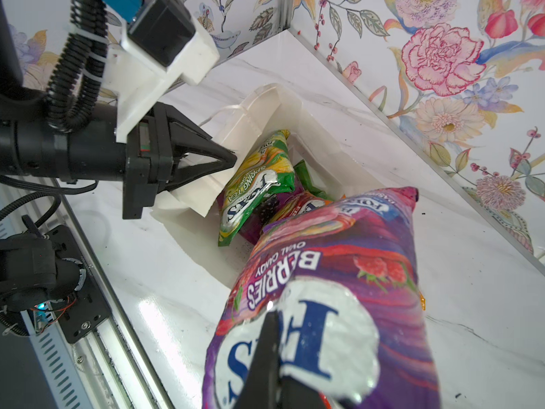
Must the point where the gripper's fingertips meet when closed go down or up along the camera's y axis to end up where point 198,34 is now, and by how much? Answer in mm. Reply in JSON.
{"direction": "up", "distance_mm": 144}

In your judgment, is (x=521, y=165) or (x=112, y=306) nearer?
(x=112, y=306)

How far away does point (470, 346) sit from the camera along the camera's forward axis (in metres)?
0.441

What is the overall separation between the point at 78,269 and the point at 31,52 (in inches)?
14.81

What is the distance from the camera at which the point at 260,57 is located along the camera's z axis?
2.102 ft

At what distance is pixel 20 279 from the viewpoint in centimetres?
31.3

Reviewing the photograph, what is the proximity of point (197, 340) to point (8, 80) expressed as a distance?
0.413m

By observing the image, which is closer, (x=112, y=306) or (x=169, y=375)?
(x=169, y=375)

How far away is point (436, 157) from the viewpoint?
58.4 cm

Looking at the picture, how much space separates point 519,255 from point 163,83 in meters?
0.738

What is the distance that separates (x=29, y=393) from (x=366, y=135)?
0.795 meters

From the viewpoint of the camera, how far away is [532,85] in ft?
1.248

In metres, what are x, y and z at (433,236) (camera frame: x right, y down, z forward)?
(0.359, 0.066, 0.505)

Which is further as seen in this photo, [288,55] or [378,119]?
[288,55]

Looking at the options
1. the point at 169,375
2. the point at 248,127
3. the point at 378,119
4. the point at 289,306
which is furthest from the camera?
the point at 378,119

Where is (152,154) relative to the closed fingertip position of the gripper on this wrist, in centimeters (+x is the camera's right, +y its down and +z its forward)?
(-8.8, -8.0, 7.0)

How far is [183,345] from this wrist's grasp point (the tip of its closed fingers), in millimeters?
401

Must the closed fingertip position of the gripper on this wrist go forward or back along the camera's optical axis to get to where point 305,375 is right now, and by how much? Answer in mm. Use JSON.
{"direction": "back", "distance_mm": 33}

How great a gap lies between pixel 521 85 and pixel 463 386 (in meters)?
0.516

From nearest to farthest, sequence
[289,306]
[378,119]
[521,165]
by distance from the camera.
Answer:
[289,306] < [521,165] < [378,119]

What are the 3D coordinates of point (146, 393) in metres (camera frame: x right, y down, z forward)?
(-0.206, 0.291, 0.394)

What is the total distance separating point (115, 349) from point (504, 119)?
2.711ft

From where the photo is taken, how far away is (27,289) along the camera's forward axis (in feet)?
1.063

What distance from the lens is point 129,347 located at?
410 millimetres

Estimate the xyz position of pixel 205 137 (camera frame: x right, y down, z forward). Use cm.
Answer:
(-6.4, -6.0, 21.7)

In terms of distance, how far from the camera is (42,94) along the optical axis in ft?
0.479

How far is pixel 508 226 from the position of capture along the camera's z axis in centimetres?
54.0
